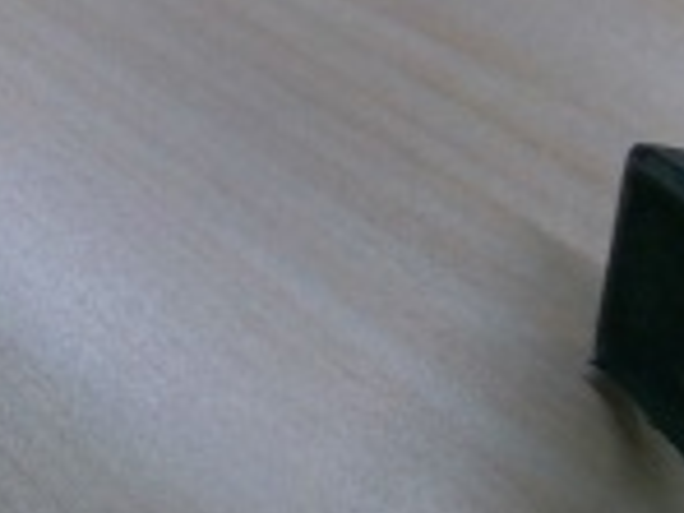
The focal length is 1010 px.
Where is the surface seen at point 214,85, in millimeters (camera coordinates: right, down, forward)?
(-14, -19, 114)

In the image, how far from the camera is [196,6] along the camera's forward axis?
117mm

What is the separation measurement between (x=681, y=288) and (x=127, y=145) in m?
0.056

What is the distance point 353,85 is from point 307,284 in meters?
0.025

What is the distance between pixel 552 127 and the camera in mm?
119

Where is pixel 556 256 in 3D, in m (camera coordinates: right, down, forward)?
(0.022, 0.000, 0.113)

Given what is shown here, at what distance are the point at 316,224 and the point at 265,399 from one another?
0.020 metres

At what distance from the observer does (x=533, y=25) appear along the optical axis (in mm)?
124

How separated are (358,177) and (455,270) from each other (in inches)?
0.55

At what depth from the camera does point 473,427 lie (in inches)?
4.13

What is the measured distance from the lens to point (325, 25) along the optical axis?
119mm

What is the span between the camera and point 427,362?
0.106 m

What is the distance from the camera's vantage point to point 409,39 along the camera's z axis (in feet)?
0.395

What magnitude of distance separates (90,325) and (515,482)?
4.3 centimetres

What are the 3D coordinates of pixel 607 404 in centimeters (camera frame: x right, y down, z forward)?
(2.5, 1.4, 10.9)

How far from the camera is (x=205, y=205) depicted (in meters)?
0.108

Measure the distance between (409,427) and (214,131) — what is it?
0.037 metres

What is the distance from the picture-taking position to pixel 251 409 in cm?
10.1
